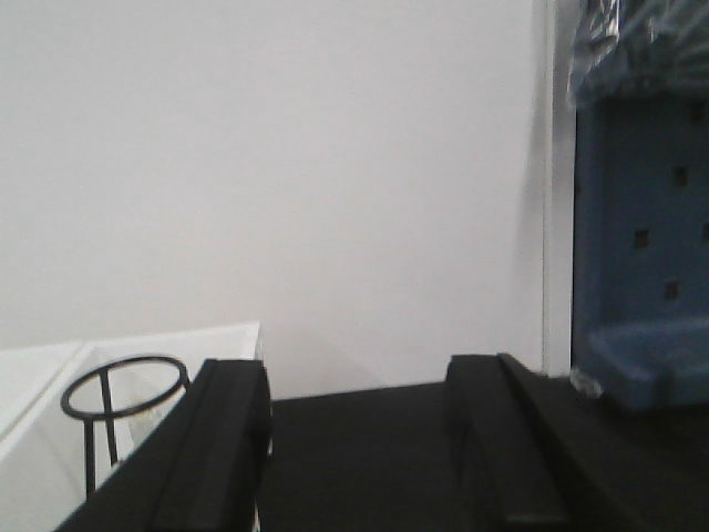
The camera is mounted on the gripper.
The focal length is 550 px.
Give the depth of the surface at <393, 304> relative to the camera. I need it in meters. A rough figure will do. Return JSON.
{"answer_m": 0.58}
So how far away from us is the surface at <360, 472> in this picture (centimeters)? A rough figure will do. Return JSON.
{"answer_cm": 47}
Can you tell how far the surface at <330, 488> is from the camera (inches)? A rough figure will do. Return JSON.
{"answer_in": 18}
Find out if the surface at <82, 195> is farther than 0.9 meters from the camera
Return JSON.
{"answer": false}
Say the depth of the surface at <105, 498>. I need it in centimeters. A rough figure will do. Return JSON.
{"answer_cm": 7}
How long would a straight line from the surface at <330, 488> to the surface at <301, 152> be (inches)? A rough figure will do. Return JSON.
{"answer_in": 12}
